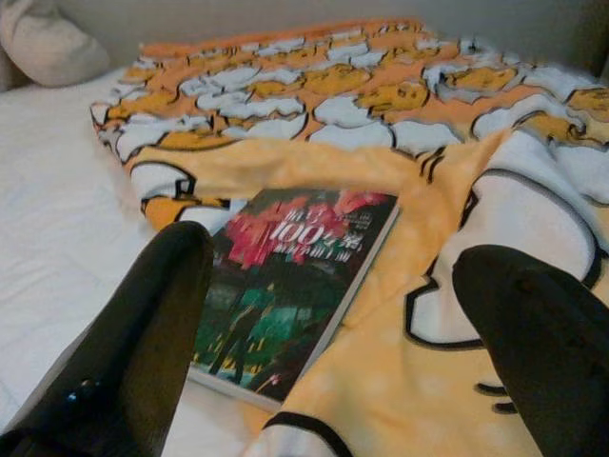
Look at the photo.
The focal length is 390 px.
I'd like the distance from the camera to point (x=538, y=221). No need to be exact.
The depth is 20 cm.
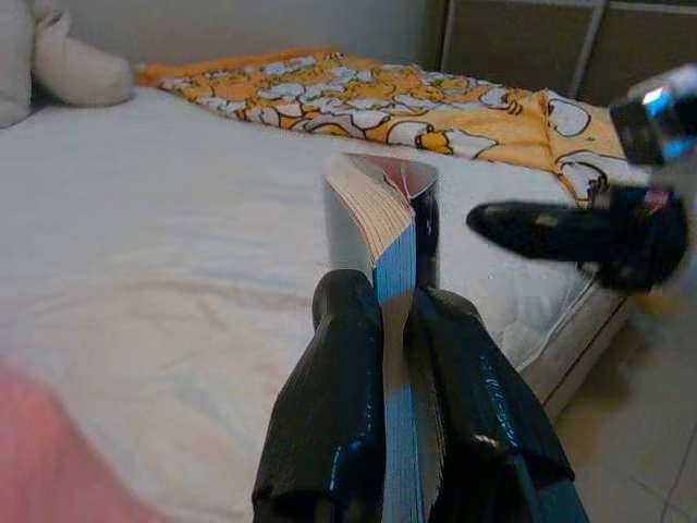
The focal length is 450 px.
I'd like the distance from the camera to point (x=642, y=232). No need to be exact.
The depth is 21 cm.
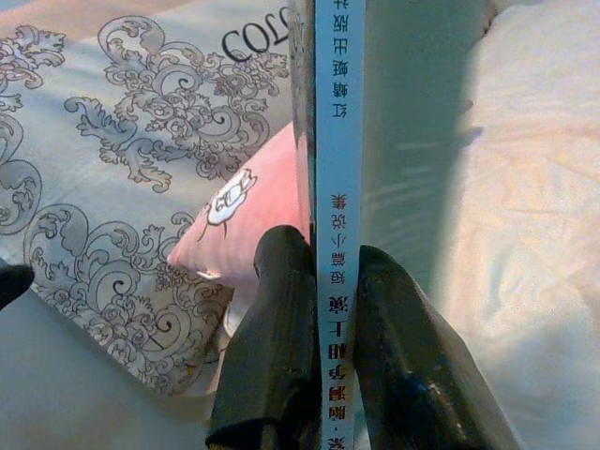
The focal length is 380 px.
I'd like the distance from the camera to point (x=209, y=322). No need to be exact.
The depth is 53 cm.
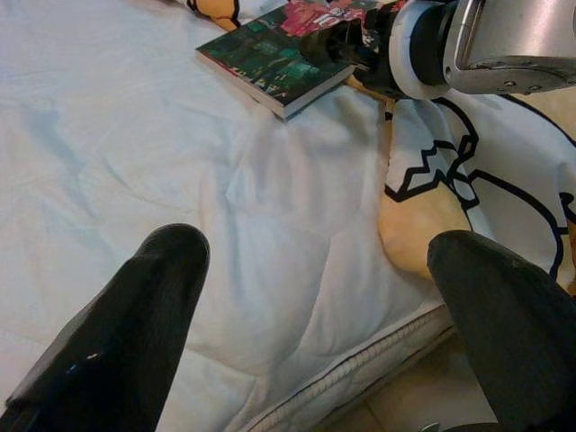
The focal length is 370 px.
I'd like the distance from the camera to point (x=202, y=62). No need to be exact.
The depth is 39 cm.
